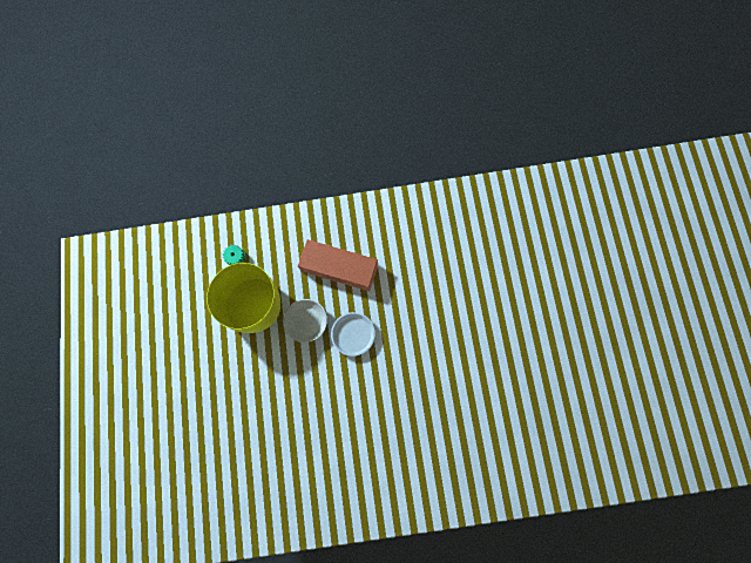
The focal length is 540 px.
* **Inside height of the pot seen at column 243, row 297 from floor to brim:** 88 mm
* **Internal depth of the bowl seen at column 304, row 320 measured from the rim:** 17 mm
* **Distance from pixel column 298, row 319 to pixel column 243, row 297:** 121 mm
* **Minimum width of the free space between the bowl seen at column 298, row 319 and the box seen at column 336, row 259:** 52 mm
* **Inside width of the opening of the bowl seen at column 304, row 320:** 80 mm
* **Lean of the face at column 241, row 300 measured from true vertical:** 90 deg
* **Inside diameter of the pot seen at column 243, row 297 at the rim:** 121 mm
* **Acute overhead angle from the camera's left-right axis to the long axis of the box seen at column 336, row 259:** 17 deg
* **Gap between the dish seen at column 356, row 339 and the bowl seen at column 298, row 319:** 12 mm
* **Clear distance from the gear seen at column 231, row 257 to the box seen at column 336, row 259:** 116 mm
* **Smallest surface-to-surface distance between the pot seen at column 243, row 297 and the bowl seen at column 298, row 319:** 12 mm
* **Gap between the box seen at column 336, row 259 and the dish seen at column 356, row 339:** 49 mm
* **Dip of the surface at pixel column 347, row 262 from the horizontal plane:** 0 deg
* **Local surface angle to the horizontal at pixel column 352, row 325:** 0 deg
